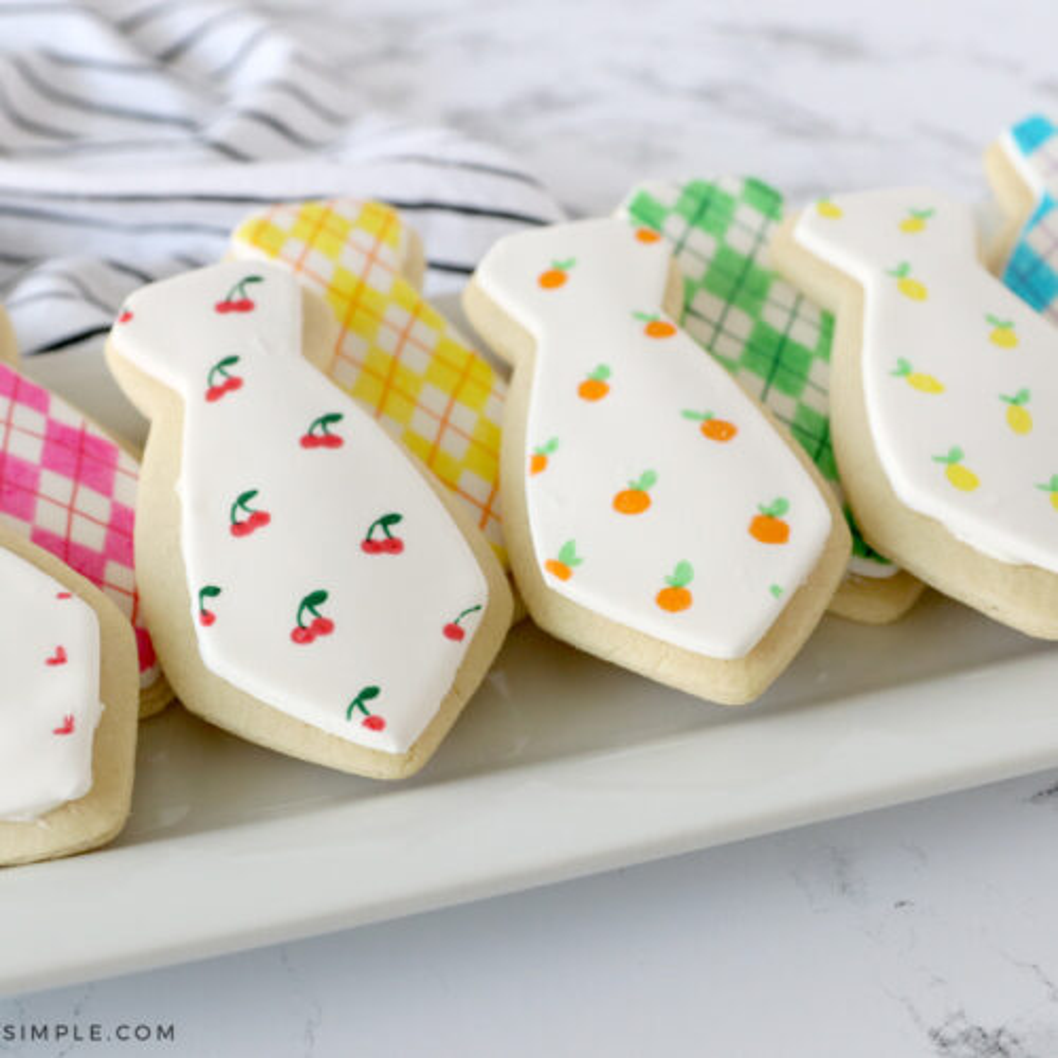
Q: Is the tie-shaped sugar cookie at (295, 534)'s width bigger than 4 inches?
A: no
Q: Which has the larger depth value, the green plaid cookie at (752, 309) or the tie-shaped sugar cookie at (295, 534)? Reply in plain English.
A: Between the green plaid cookie at (752, 309) and the tie-shaped sugar cookie at (295, 534), the greater distance from the camera belongs to the green plaid cookie.
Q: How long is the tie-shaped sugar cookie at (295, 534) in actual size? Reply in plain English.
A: The physical length of the tie-shaped sugar cookie at (295, 534) comes to roughly 3.7 inches.
